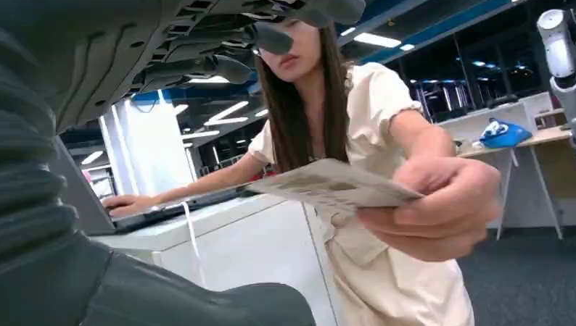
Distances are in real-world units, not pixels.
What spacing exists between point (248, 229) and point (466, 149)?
2.086m

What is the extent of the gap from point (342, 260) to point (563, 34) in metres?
1.396

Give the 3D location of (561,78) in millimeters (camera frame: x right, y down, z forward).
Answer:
(1139, -353, 1282)

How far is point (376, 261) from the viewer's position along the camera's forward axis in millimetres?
646

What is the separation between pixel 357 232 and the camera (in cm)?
67.3

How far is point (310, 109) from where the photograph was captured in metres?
0.639

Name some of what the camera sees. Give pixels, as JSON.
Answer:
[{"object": "card", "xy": [330, 185]}]

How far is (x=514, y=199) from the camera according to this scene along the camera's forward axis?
204.2 centimetres

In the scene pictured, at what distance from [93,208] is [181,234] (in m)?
0.115

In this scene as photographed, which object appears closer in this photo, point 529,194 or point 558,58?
point 558,58

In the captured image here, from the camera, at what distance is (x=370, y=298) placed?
0.621 metres

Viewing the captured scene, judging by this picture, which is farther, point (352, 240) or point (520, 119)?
point (520, 119)

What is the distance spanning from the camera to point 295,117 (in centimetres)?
65.0

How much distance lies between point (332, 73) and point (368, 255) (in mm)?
381

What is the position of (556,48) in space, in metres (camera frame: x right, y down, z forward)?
(1.126, -0.481, 1.291)

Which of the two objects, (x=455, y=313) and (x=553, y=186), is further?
(x=553, y=186)

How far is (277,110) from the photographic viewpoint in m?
0.641

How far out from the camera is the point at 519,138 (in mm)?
1787
